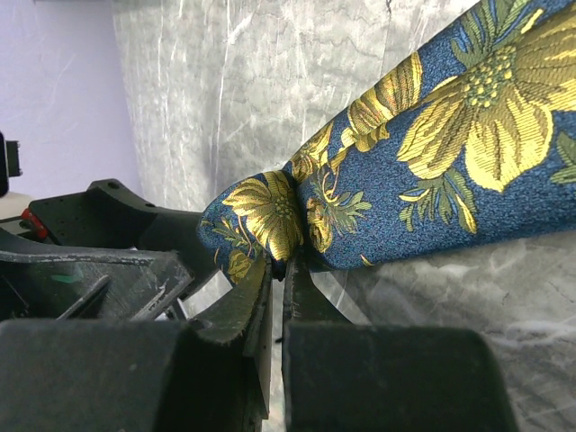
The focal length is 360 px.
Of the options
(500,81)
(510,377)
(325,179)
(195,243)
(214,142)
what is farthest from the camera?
(214,142)

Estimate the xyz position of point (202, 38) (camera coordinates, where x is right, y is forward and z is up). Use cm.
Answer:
(-5.7, 21.6, 10.8)

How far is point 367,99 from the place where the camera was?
99 millimetres

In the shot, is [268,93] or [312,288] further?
[268,93]

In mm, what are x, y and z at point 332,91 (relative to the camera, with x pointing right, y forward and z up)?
(13, 124, 43)

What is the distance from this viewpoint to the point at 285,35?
0.141 m

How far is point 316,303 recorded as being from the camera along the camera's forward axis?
0.089m

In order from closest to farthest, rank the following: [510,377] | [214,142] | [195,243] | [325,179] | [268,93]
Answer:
1. [510,377]
2. [325,179]
3. [268,93]
4. [195,243]
5. [214,142]

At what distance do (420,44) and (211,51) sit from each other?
0.153 m

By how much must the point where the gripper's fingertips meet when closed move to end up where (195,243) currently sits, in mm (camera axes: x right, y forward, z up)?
(-55, 67, 1)

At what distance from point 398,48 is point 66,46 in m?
0.564

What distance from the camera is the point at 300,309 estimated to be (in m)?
0.085

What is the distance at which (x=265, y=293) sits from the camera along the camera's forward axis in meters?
0.098

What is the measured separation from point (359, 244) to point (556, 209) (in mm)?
52

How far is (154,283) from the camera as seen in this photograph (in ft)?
0.465

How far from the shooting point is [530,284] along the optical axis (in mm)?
80

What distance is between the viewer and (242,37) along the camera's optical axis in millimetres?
172

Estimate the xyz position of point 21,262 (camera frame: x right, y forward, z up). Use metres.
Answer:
(-0.117, 0.150, -0.021)

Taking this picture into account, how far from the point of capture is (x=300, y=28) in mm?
132

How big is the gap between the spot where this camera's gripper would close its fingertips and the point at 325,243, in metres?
0.034

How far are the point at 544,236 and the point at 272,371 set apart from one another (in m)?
0.065

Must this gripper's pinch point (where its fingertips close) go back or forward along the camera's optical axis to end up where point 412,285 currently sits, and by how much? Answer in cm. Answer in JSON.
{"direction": "back", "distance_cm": 3.7}

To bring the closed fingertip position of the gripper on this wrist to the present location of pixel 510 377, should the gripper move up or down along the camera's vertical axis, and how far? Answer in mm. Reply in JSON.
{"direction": "down", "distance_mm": 23}

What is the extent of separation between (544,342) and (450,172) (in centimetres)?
4.5

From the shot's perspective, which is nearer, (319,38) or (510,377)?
(510,377)

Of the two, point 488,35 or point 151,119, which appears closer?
point 488,35

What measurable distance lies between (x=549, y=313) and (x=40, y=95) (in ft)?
2.085
